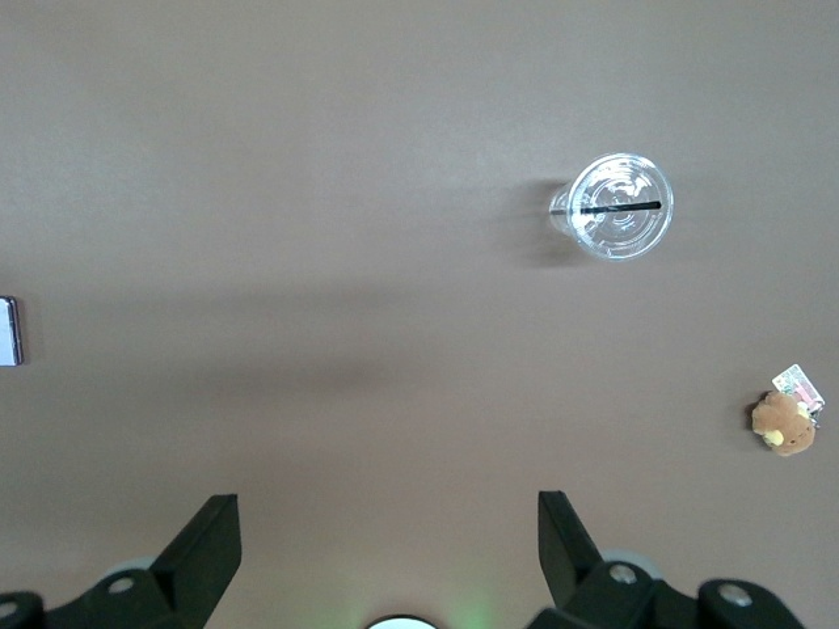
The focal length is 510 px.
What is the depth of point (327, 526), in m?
0.689
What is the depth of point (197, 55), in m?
0.571
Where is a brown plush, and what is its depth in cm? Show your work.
Location: (784, 426)
Opposite edges: (760, 401), (806, 447)
Size in pixels = sqrt((806 - 760)^2 + (447 - 401)^2) = 65 px
True size ≈ 7.8 cm
Distance = focal length * true size / size in pixels = 510 * 7.8 / 65 = 61.2 cm
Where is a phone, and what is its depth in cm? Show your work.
Location: (9, 324)
Opposite edges: (11, 298), (11, 366)
Size in pixels = 366 - 298 = 68 px
True size ≈ 8.5 cm
Distance = focal length * true size / size in pixels = 510 * 8.5 / 68 = 63.8 cm
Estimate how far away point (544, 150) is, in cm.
59.0
